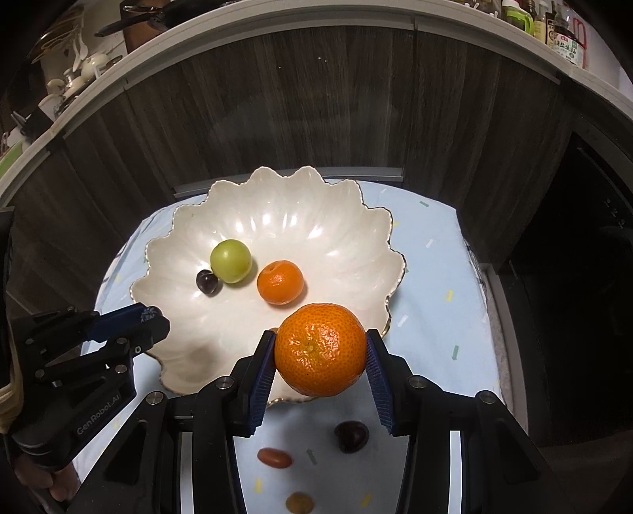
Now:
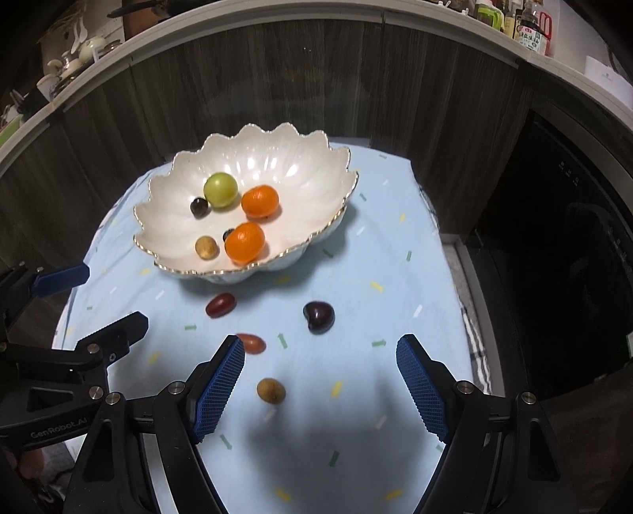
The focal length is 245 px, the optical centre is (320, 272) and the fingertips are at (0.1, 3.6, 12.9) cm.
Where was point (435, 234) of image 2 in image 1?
[485, 319]
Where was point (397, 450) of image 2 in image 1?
out of view
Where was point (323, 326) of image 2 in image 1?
[356, 446]
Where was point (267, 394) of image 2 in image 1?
[297, 511]
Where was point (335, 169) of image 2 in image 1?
[371, 235]
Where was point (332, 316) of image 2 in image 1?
[367, 436]
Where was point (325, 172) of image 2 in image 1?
[358, 237]
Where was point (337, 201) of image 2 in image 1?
[376, 289]
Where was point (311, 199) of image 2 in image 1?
[341, 274]
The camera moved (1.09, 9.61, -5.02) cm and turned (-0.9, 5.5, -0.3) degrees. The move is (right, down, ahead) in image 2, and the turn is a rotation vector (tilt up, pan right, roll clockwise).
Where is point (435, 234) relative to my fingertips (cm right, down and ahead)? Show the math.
Match in image 1: (485, 319)
Lens distortion: too large to triangulate
Estimated depth ≈ 28.4 cm
Right of the camera ≈ 14.6 cm
Down from the camera ≈ -4.9 cm
Offset = (right, down, depth) - fingertips = (14.6, -4.9, 28.4) - (0.1, 3.6, 12.9) = (14.5, -8.5, 15.5) cm
If I closed now, would that point be between the fingertips? no
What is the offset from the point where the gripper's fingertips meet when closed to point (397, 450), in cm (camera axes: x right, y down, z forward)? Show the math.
Match in image 1: out of view, so can't triangulate
Estimated depth ≈ 16.0 cm
Right of the camera ≈ 6.6 cm
Down from the camera ≈ 15.2 cm
Offset = (right, down, depth) - fingertips = (6.6, 15.2, 16.0) - (0.1, 3.6, 12.9) = (6.5, 11.6, 3.1) cm
If I closed now, would that point be between the fingertips? no
